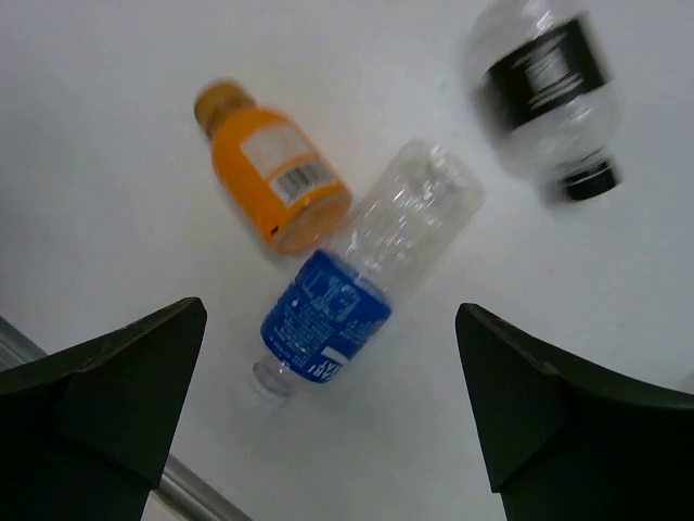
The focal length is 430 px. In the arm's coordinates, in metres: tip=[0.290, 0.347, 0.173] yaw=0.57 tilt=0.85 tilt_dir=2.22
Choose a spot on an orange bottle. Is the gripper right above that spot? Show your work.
Orange bottle: at (273, 170)
Going straight down, the gripper lands at: (353, 286)
Error right in the picture ~ -0.048 m
Error up in the picture ~ 0.068 m
Picture right, in the arm's axes = (cos(yaw), sin(yaw)) = (cos(0.57), sin(0.57)) = (0.842, 0.540)
Picture up, in the arm's axes = (-sin(yaw), cos(yaw)) = (-0.540, 0.842)
Move = error right * picture right + error up * picture up = -0.048 * (0.842, 0.540) + 0.068 * (-0.540, 0.842) = (-0.077, 0.031) m
Goal = tip + move = (0.290, 0.347) + (-0.077, 0.031) = (0.213, 0.378) m
Length of the move = sqrt((-0.077)**2 + 0.031**2) = 0.083 m
Lined up (within 0.02 m)? 0.083 >= 0.02, so no
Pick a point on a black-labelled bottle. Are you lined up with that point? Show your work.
Black-labelled bottle: at (538, 65)
Going straight down, the gripper lands at: (353, 286)
Error right in the picture ~ 0.107 m
Error up in the picture ~ 0.131 m
Picture right, in the arm's axes = (cos(yaw), sin(yaw)) = (cos(0.57), sin(0.57)) = (0.842, 0.540)
Picture up, in the arm's axes = (-sin(yaw), cos(yaw)) = (-0.540, 0.842)
Move = error right * picture right + error up * picture up = 0.107 * (0.842, 0.540) + 0.131 * (-0.540, 0.842) = (0.019, 0.168) m
Goal = tip + move = (0.290, 0.347) + (0.019, 0.168) = (0.309, 0.515) m
Length of the move = sqrt(0.019**2 + 0.168**2) = 0.169 m
Lined up (within 0.02 m)? 0.169 >= 0.02, so no
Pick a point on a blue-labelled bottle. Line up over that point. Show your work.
Blue-labelled bottle: at (338, 301)
Going straight down, the gripper lands at: (353, 286)
Error right in the picture ~ -0.010 m
Error up in the picture ~ -0.009 m
Picture right, in the arm's axes = (cos(yaw), sin(yaw)) = (cos(0.57), sin(0.57)) = (0.842, 0.540)
Picture up, in the arm's axes = (-sin(yaw), cos(yaw)) = (-0.540, 0.842)
Move = error right * picture right + error up * picture up = -0.010 * (0.842, 0.540) + (-0.009) * (-0.540, 0.842) = (-0.004, -0.013) m
Goal = tip + move = (0.290, 0.347) + (-0.004, -0.013) = (0.286, 0.334) m
Length of the move = sqrt((-0.004)**2 + (-0.013)**2) = 0.014 m
Lined up already (within 0.02 m)? 0.014 < 0.02, so yes
